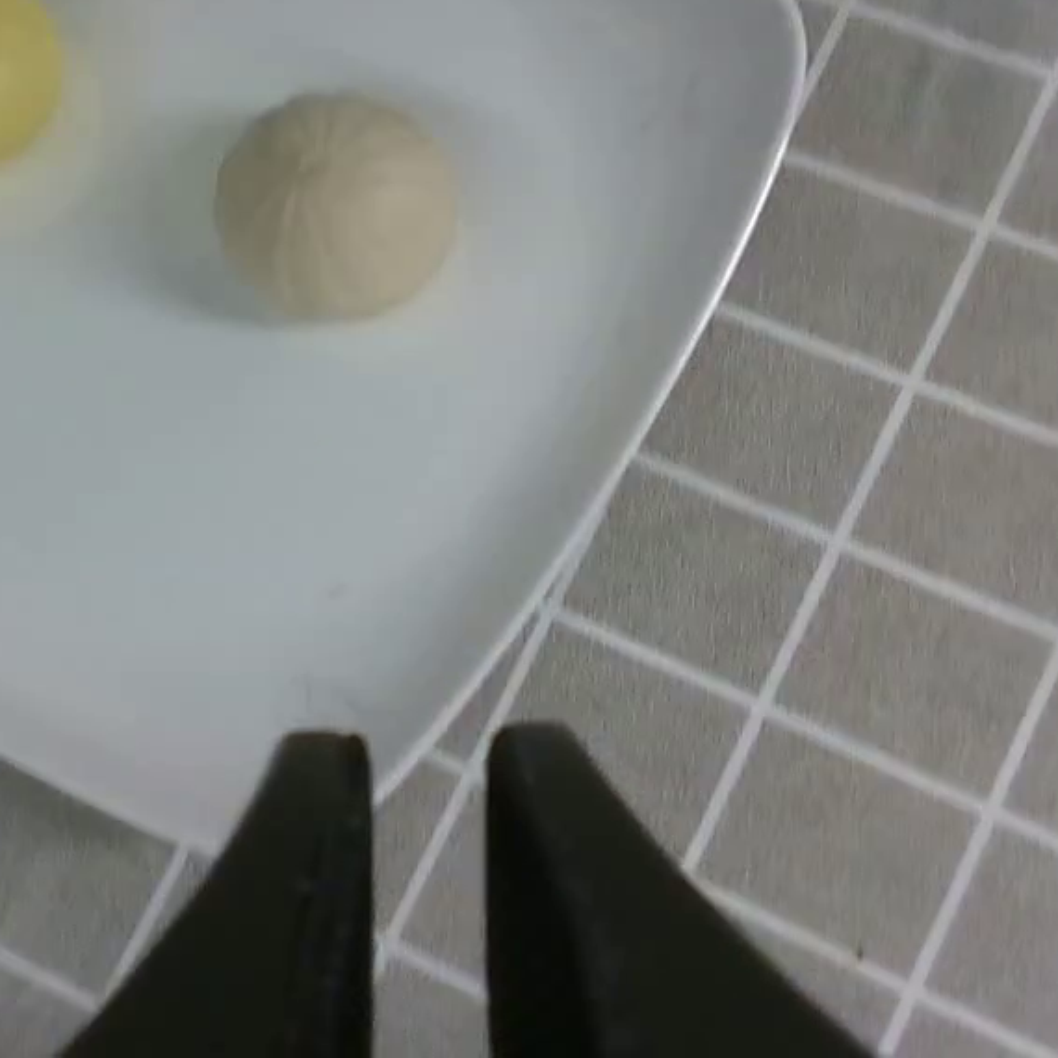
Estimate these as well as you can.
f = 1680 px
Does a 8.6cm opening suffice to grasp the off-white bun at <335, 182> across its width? yes
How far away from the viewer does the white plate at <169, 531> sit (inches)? In this image, the depth of the white plate at <169, 531> is roughly 15.0in.
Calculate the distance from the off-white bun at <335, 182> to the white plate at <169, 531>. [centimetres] A string stretched from the off-white bun at <335, 182> to the white plate at <169, 531> would measure 8.9cm.
